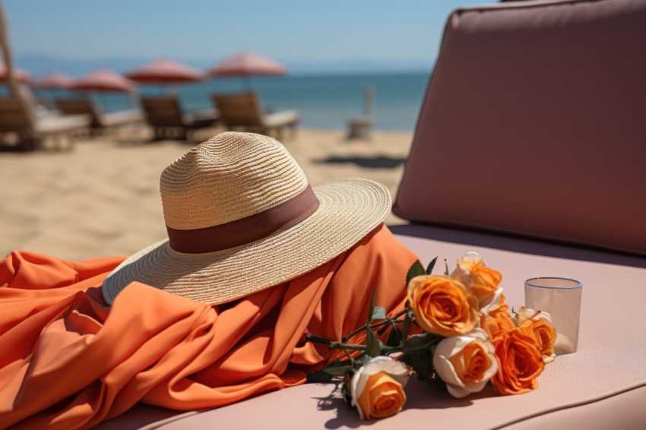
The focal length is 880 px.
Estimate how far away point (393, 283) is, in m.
1.136
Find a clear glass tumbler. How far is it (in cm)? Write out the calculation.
Pixel: (558, 308)
Edge pixels: (544, 277), (575, 350)
Size in the image = sqrt((575 - 544)**2 + (350 - 277)**2) = 79 px
True size ~ 9.7 cm
Depth = focal length * true size / size in the image = 880 * 9.7 / 79 = 108.1 cm
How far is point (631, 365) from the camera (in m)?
1.066
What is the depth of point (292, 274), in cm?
108.8
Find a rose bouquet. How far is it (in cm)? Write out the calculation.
Pixel: (442, 341)
Edge pixels: (310, 375), (547, 316)
Size in the image = sqrt((547 - 310)**2 + (375 - 316)**2) = 244 px
True size ~ 27.2 cm
Depth = focal length * true size / size in the image = 880 * 27.2 / 244 = 98.1 cm
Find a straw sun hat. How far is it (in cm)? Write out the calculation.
Pixel: (247, 221)
Edge pixels: (106, 278), (386, 189)
Size in the image = sqrt((386 - 106)**2 + (278 - 189)**2) = 294 px
True size ~ 38.4 cm
Depth = focal length * true size / size in the image = 880 * 38.4 / 294 = 114.9 cm
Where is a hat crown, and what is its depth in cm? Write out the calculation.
Pixel: (228, 181)
Edge pixels: (163, 199), (295, 162)
Size in the image = sqrt((295 - 163)**2 + (199 - 162)**2) = 137 px
True size ~ 17.9 cm
Depth = focal length * true size / size in the image = 880 * 17.9 / 137 = 115.0 cm
